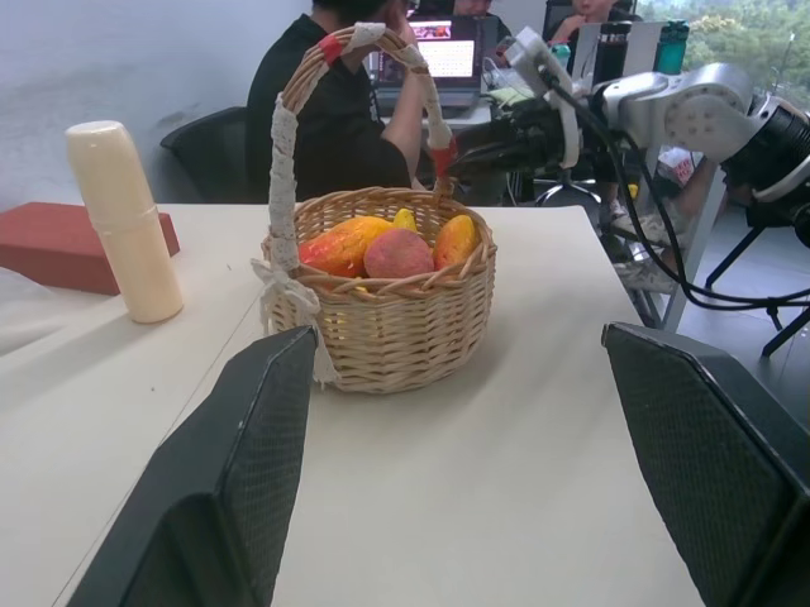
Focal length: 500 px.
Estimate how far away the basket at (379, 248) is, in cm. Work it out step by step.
True size ≈ 25.7 cm
Edge pixels: (367, 391), (397, 36)
Size in pixels = √((397 − 367)² + (391 − 36)²) = 356 px
Distance = focal length × true size ÷ size in pixels = 500 × 25.7 ÷ 356 = 36.1 cm
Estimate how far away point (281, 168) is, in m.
0.315
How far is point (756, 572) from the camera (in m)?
0.062
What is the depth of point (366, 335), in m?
0.358
